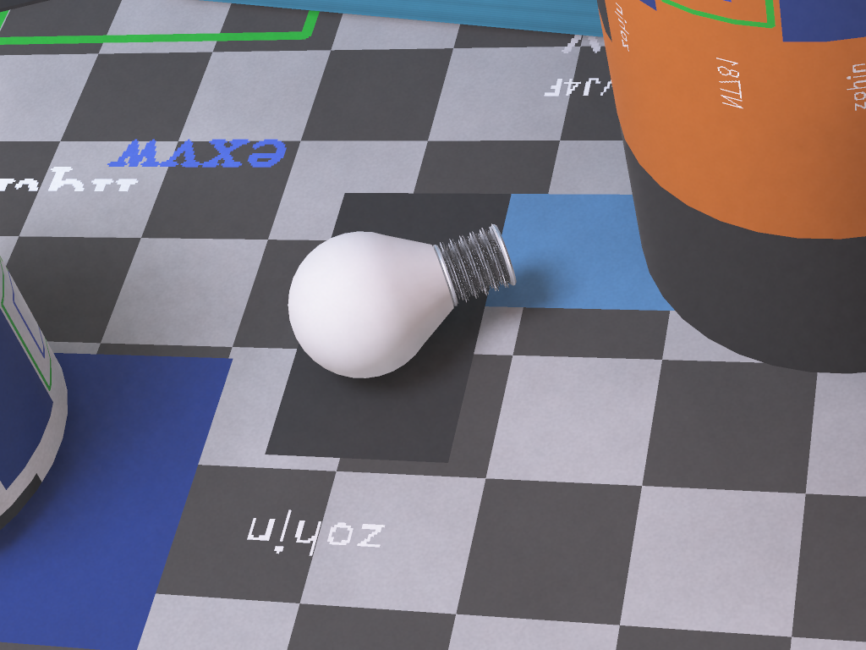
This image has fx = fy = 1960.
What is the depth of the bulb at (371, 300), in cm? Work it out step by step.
True size ≈ 4.7 cm
Opposite edges: (293, 327), (509, 255)
Size in pixels = √((509 - 293)² + (327 - 255)²) = 228 px
Depth = focal length × true size / size in pixels = 1960 × 4.7 / 228 = 40.4 cm
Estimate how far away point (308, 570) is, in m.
0.39
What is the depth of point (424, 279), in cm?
39.9
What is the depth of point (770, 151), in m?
0.35
